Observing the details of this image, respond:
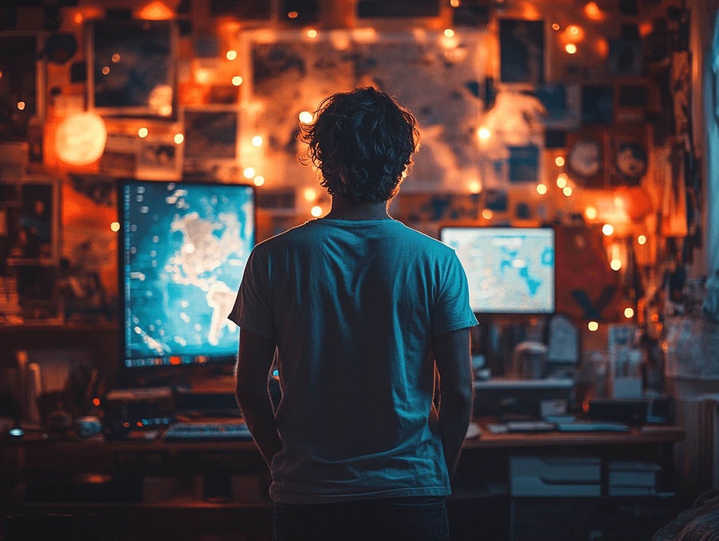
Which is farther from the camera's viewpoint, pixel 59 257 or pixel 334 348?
pixel 59 257

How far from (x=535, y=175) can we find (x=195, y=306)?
1582 mm

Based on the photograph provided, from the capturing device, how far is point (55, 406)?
220 cm

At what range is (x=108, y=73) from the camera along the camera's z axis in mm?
2523

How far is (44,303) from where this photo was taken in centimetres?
249

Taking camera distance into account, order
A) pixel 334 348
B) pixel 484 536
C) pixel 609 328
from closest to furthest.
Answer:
pixel 334 348 < pixel 484 536 < pixel 609 328

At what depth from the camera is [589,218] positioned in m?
2.64

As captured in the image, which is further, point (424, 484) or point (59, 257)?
point (59, 257)

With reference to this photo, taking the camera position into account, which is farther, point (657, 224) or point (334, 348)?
point (657, 224)

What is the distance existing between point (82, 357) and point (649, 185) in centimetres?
257

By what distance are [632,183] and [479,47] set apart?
0.93m

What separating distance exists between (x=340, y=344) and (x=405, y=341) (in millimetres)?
122

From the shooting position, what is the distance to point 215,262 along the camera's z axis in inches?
90.6

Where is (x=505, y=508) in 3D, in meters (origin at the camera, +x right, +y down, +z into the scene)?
(0.52, 0.85, 2.08)

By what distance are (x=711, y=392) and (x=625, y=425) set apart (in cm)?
36

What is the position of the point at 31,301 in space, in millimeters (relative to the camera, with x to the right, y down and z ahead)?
(-1404, 131, 2488)

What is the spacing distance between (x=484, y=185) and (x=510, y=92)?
0.43 meters

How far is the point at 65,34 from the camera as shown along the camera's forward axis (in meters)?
2.54

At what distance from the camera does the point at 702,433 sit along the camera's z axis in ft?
7.00

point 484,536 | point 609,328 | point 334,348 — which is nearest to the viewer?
point 334,348

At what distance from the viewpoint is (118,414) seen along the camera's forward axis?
2.07 metres

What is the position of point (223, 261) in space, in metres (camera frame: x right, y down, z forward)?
(-0.54, -0.04, 2.31)

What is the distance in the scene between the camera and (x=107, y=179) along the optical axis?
8.30 ft
